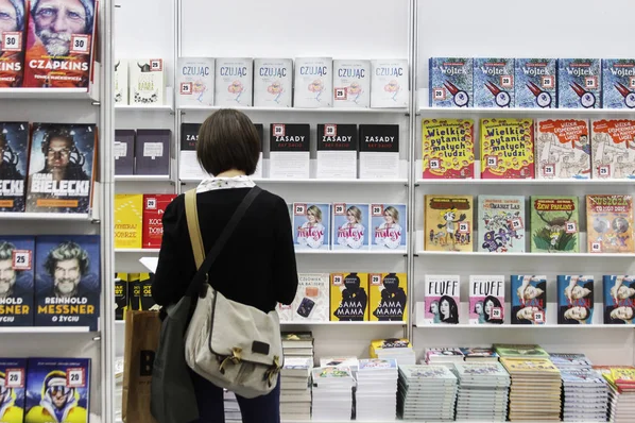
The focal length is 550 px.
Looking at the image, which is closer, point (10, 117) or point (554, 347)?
point (10, 117)

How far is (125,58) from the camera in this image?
3.55m

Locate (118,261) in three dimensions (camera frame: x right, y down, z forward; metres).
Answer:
(-1.32, 0.33, 3.65)

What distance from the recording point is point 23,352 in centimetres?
216

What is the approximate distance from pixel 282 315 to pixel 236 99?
1414 mm

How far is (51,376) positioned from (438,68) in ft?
9.01

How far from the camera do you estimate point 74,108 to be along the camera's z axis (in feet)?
7.02

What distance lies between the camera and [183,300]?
1700 millimetres

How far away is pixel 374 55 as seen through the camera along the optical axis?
3.66 m

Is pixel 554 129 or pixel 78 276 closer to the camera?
pixel 78 276

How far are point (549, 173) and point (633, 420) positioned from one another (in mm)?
1539

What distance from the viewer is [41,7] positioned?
2072 mm

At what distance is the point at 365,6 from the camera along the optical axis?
3.65 metres

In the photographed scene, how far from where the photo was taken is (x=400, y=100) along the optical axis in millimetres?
3500

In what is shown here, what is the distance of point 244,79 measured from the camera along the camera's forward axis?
353 cm

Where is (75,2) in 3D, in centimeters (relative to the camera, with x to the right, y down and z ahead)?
(-91, -78, 207)

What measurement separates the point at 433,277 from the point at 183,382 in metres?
2.21

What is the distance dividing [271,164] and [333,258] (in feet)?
2.47

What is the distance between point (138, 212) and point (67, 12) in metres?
1.68

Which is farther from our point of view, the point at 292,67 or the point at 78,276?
the point at 292,67

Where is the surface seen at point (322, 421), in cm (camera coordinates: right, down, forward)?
(3, 123, 323)
